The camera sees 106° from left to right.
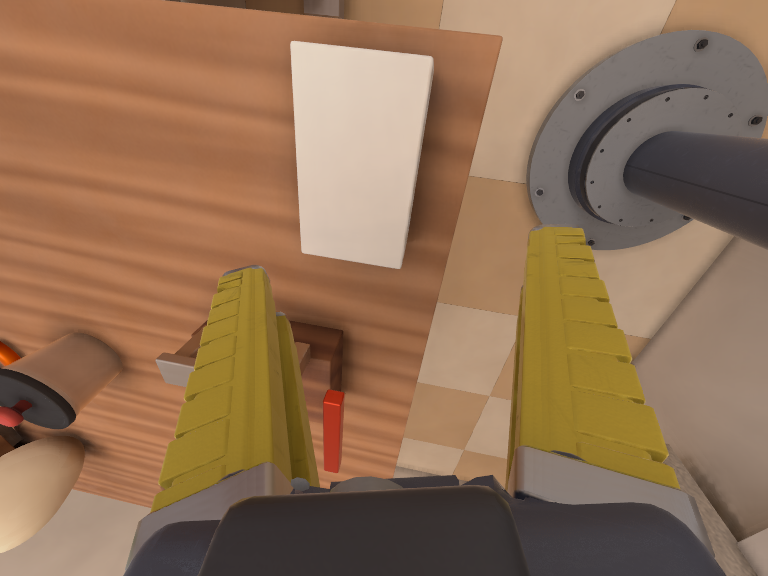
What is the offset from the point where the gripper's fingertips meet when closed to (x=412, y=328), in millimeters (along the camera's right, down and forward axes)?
(25, 47, 167)

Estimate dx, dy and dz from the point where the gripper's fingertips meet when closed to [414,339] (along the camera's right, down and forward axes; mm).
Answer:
(28, 60, 174)

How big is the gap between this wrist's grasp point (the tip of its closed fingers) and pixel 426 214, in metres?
0.120

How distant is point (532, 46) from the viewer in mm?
727

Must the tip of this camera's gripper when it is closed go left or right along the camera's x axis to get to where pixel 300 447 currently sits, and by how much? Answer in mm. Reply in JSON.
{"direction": "left", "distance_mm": 33}

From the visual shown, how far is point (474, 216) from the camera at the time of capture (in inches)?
38.10

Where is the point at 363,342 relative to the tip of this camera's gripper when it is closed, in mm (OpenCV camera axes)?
(-30, 66, 188)

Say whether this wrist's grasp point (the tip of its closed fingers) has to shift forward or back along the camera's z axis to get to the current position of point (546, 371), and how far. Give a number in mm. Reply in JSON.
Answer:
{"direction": "back", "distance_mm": 79}

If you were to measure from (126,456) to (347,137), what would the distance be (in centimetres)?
80.9

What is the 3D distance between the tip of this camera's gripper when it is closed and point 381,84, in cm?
11.3

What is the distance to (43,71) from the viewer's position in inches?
9.16

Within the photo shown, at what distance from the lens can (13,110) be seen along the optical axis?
0.253 m

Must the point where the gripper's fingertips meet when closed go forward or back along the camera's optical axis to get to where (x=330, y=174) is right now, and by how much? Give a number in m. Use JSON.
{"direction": "forward", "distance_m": 0.045}

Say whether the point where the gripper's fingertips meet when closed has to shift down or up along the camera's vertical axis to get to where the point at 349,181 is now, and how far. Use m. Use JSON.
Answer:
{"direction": "up", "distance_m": 0.069}

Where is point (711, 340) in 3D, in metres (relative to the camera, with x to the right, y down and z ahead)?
(1.018, 0.163, 0.895)

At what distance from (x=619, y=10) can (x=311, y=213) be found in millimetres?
965

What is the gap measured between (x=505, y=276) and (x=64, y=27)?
1.103m

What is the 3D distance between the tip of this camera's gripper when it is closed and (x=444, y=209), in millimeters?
123

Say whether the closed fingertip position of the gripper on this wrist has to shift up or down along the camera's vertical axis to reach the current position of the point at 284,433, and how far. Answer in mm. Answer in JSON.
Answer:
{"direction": "down", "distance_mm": 41}

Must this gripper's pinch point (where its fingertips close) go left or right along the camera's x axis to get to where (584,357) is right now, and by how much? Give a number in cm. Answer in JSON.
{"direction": "right", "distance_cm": 4.1}
